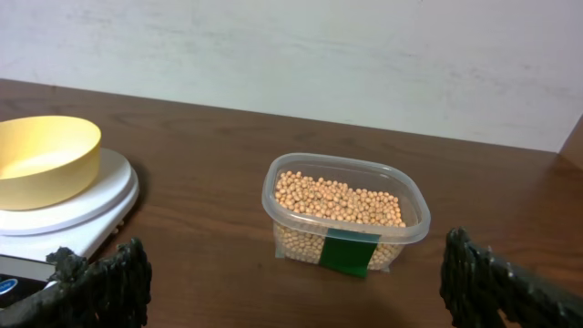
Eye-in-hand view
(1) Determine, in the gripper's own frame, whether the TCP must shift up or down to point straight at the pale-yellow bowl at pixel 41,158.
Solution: down
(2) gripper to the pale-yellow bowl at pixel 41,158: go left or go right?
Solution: left
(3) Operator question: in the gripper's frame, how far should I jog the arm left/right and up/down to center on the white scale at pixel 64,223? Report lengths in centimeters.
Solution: left 20.4 cm, down 8.9 cm
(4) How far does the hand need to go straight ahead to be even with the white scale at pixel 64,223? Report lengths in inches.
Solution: 5.7 in
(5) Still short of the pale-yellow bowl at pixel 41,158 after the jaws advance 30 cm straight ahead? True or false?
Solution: false
